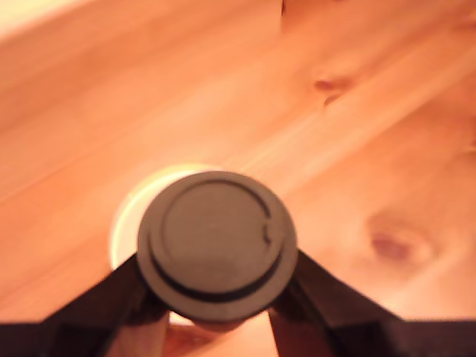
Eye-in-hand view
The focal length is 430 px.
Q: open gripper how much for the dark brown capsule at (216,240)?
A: Around 3.3 centimeters, I'd say.
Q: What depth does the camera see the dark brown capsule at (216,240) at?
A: The camera is 9.0 centimeters from the dark brown capsule at (216,240).
